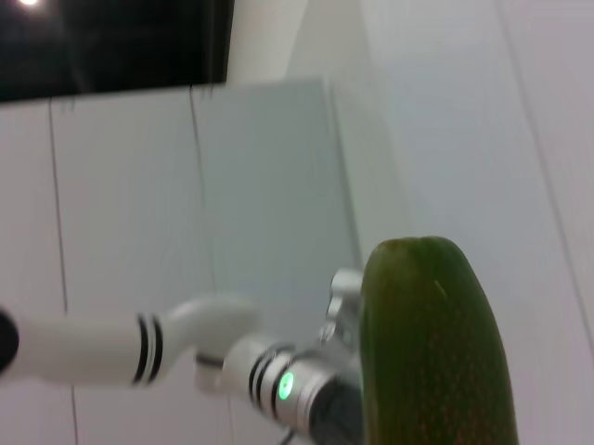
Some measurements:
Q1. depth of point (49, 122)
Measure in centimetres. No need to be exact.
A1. 152 centimetres

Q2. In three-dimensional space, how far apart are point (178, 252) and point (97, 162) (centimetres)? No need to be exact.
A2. 33 centimetres

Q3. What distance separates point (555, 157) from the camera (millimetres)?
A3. 607 millimetres

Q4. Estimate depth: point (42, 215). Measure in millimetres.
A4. 1445 millimetres

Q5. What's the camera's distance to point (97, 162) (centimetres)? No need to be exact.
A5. 148 centimetres

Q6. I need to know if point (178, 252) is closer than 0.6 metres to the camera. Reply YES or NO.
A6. NO

